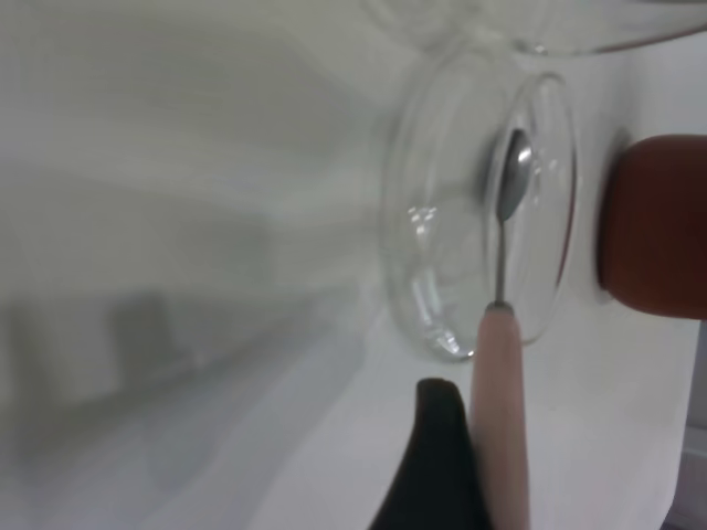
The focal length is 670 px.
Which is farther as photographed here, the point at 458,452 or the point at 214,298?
the point at 214,298

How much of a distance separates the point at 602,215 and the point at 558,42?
109 millimetres

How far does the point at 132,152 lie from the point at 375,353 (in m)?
0.090

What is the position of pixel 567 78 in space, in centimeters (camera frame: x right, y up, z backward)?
(8.4, 7.9, -27.7)

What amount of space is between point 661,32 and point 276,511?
1.289 feet

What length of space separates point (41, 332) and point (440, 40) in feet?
0.429

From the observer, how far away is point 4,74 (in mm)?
89

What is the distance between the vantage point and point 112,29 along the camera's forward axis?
0.102 m

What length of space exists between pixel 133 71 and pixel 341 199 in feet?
0.200

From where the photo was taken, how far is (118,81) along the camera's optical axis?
10.4 centimetres

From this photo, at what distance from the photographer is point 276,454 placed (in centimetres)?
14.7

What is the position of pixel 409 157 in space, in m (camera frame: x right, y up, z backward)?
(0.013, 0.031, -0.179)

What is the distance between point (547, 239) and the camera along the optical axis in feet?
0.928

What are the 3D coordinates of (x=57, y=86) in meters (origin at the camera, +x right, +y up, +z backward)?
(-0.042, 0.026, -0.096)

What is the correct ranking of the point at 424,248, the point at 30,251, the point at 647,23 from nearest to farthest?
1. the point at 30,251
2. the point at 424,248
3. the point at 647,23

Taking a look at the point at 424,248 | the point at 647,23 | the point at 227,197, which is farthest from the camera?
the point at 647,23

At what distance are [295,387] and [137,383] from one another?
4.4 centimetres

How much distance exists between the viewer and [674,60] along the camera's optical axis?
18.39 inches

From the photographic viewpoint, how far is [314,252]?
5.92 inches

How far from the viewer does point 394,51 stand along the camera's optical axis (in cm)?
16.7

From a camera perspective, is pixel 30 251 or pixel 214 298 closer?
pixel 30 251

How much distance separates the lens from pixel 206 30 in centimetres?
11.7

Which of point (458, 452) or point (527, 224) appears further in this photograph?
point (527, 224)
